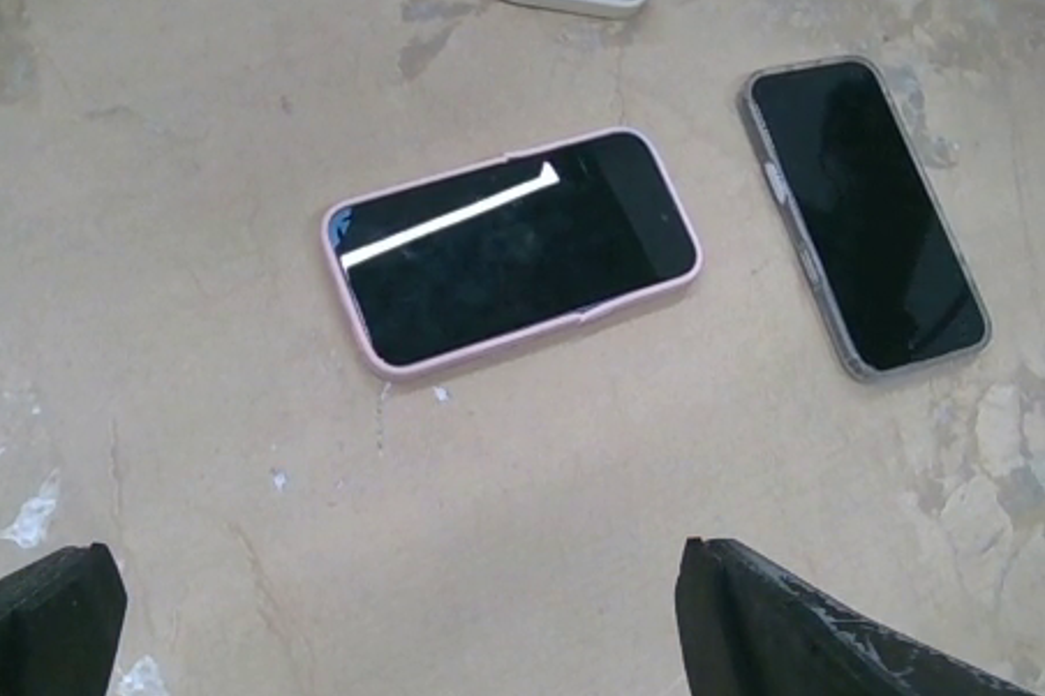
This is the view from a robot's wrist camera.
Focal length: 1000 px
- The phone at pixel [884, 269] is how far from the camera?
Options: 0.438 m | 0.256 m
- 0.438 m
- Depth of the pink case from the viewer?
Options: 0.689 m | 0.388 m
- 0.388 m
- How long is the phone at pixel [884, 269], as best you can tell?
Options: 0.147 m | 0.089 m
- 0.147 m
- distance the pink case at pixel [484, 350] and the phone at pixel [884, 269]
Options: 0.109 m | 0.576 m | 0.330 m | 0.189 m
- 0.189 m
